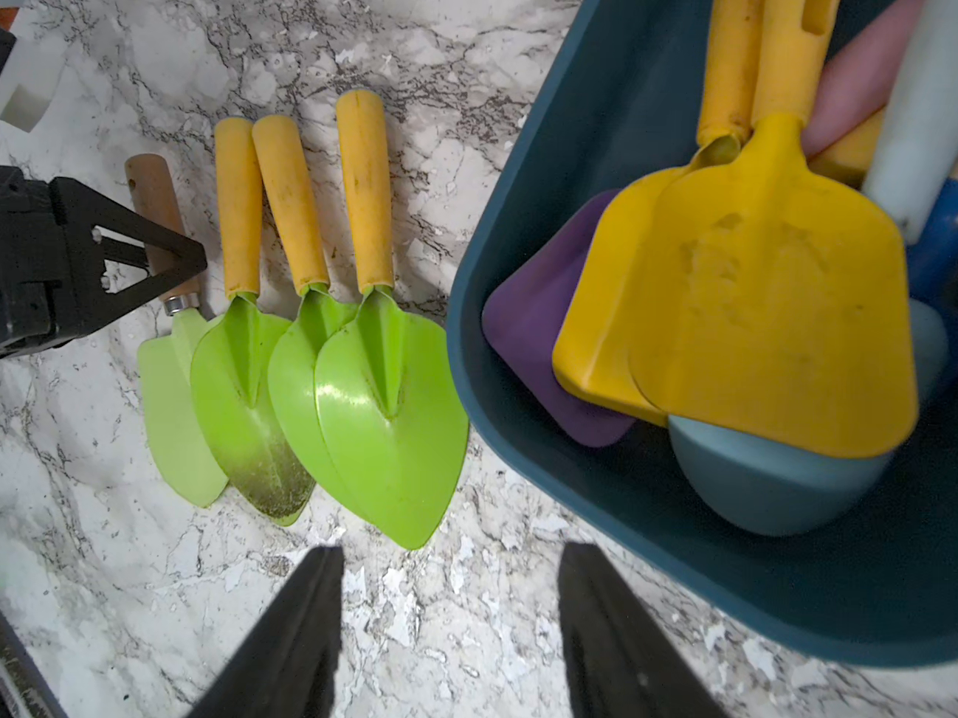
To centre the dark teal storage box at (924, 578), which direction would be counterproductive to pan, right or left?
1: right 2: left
2
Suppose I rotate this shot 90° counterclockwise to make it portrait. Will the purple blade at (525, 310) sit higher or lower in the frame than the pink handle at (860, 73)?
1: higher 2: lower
2
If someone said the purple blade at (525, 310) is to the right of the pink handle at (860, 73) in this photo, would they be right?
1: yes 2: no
2
